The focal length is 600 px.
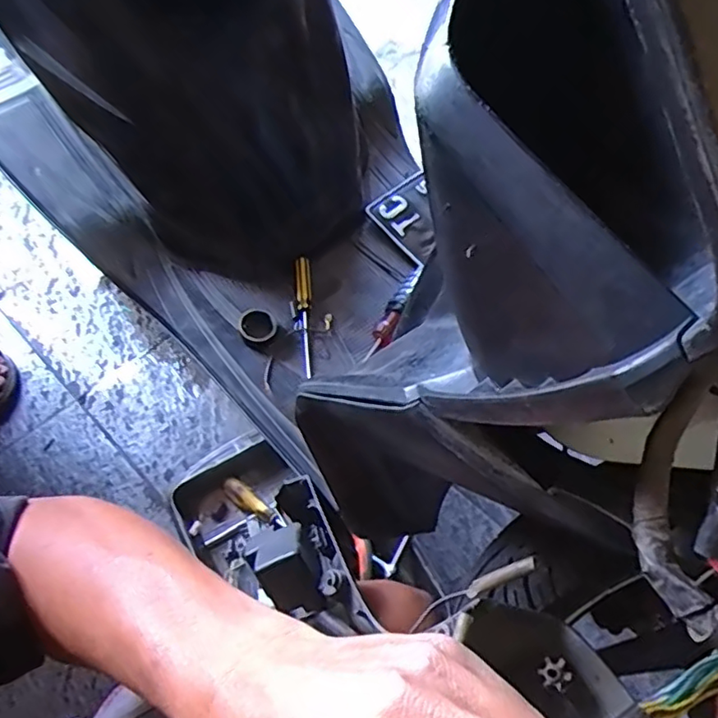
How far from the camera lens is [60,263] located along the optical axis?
1081mm

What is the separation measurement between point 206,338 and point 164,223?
0.13 metres

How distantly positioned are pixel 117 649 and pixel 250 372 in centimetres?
36.5

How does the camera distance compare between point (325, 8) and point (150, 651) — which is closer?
point (150, 651)

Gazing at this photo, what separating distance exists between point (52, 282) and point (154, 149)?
1.984ft

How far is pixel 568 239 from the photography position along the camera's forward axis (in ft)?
0.56

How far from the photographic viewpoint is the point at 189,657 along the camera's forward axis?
24.2 centimetres

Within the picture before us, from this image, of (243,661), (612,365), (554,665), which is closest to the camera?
(612,365)

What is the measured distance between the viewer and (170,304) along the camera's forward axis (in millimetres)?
638

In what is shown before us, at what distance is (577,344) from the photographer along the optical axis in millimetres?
180

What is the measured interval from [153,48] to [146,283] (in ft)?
0.74

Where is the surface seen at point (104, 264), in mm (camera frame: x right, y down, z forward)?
(-274, -101, 650)

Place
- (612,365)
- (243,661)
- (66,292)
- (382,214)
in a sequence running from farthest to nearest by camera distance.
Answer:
1. (66,292)
2. (382,214)
3. (243,661)
4. (612,365)

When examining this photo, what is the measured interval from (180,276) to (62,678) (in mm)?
486

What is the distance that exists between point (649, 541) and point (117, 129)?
54.1cm

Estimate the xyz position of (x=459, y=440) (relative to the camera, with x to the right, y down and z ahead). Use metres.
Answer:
(0.045, 0.036, 0.269)

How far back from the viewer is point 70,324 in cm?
100.5

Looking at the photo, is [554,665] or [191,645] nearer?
[191,645]

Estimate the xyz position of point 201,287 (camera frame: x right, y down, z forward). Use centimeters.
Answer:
(-16.7, -7.6, 64.2)

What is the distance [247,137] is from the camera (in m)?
0.62

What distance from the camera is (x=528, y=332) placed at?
19.7 cm

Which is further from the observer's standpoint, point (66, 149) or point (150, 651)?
point (66, 149)

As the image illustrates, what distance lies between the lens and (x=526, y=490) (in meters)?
0.27
